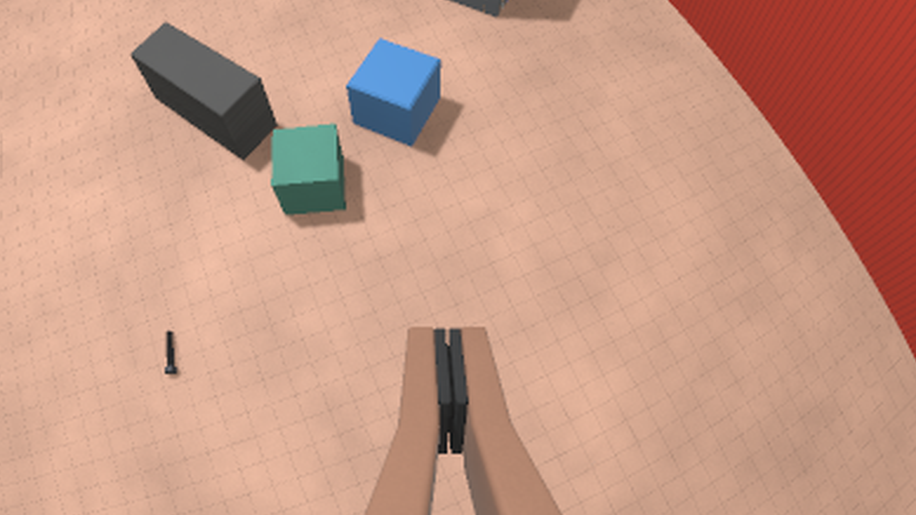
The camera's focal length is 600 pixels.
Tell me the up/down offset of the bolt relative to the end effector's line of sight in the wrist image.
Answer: down: 0.106 metres
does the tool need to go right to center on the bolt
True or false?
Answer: false
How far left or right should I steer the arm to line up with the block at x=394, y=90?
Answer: left: 0.014 metres
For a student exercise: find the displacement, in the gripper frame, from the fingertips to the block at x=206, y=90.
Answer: left: 0.113 metres, up: 0.001 metres, forward: 0.191 metres
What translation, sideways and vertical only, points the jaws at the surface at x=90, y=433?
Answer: left: 0.166 metres, down: 0.136 metres
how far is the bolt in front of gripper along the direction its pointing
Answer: 0.107 metres
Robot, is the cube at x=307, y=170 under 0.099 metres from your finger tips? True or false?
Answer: false
